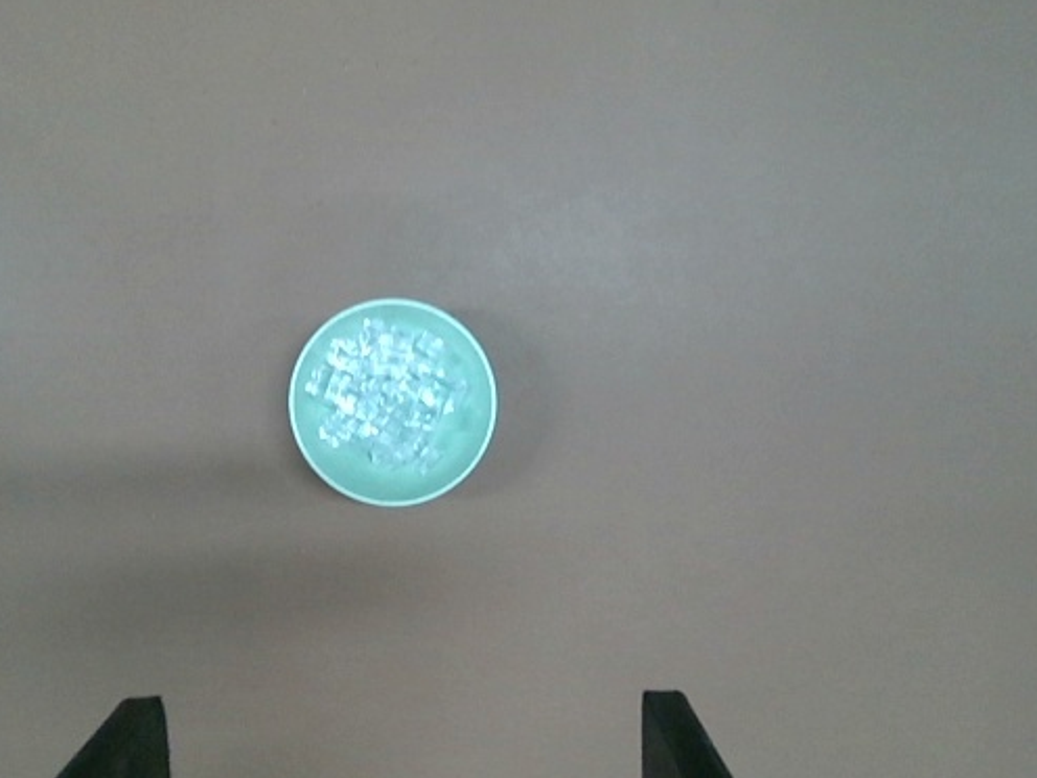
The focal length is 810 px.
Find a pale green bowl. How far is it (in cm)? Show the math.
Position in the image: (343, 467)
Edge pixels: (289, 403), (496, 403)
Size in pixels = 496 − 289 = 207 px
Physical size ≈ 13.7 cm
Distance = focal length × physical size ÷ size in pixels = 810 × 13.7 ÷ 207 = 53.6 cm
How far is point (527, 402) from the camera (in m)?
0.581
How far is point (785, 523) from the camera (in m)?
0.594
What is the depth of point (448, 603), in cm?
59.4
